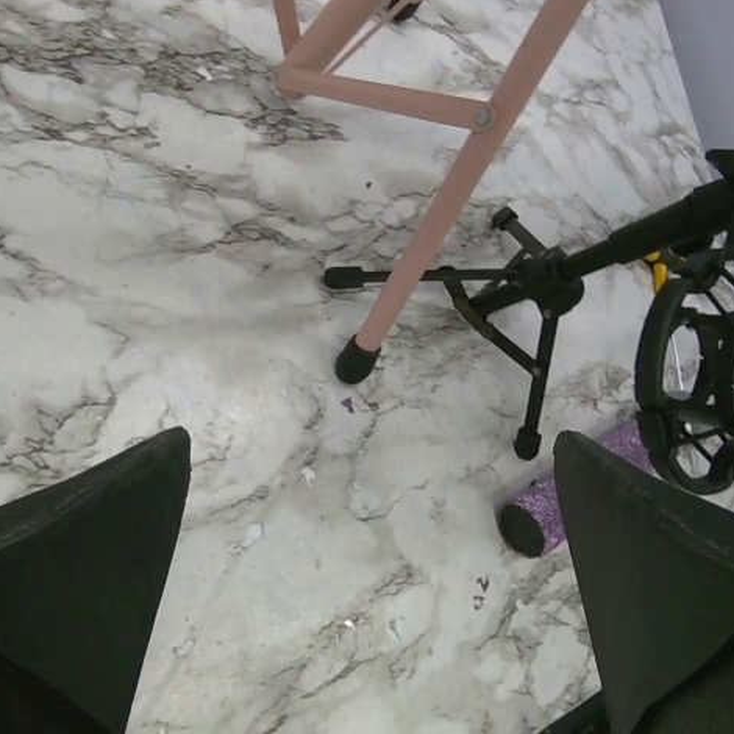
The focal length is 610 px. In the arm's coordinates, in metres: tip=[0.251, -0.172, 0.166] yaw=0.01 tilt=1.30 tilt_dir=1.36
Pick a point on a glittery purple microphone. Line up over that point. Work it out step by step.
Glittery purple microphone: at (530, 522)
Spot straight below the gripper: (166, 509)
Offset right in the image ≈ 0.204 m
Offset up in the image ≈ 0.005 m (measured parallel to the ground, though from here the point appears below the landing spot)
Image right, in the arm's axes = (cos(yaw), sin(yaw)) = (cos(0.01), sin(0.01)) = (1.000, 0.010)
Image up, in the arm's axes = (-sin(yaw), cos(yaw)) = (-0.010, 1.000)
Move = offset right · image right + offset up · image up = 0.204 · (1.000, 0.010) + 0.005 · (-0.010, 1.000) = (0.204, 0.007) m
Target = tip + move = (0.251, -0.172) + (0.204, 0.007) = (0.455, -0.165) m
Distance to move = √(0.204² + 0.007²) = 0.204 m
Already lined up (within 0.02 m)? 0.204 ≥ 0.02, so no
